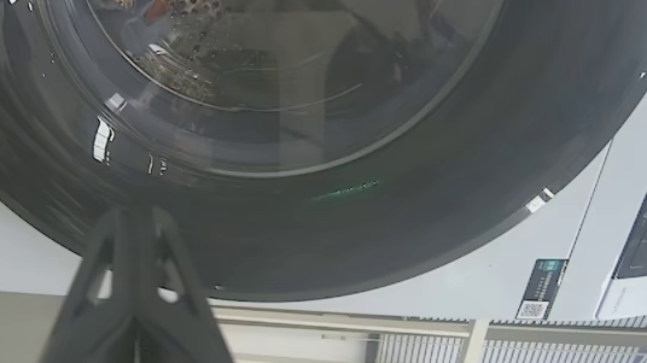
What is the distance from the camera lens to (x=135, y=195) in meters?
0.39

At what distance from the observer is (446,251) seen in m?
0.42

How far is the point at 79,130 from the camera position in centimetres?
37.2

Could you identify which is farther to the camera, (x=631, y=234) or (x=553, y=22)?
(x=631, y=234)

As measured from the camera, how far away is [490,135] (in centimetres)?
39.0

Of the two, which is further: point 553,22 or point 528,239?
point 528,239

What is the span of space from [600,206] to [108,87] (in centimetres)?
34.8

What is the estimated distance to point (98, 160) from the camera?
0.38 m

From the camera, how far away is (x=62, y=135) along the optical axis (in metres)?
0.36

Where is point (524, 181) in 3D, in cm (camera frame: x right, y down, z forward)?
(11.5, -0.1, 39.3)

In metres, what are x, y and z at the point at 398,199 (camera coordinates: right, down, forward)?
(0.046, 0.011, 0.408)

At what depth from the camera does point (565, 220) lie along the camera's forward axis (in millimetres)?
465

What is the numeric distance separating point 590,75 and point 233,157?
211 millimetres

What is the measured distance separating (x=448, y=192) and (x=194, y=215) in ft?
0.53

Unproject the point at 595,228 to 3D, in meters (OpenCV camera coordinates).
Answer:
(0.182, 0.030, 0.472)

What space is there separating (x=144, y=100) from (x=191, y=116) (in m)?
0.04

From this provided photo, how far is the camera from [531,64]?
1.202 ft

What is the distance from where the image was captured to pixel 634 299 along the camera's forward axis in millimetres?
523

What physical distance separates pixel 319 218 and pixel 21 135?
0.678 ft

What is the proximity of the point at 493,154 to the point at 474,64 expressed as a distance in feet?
0.19
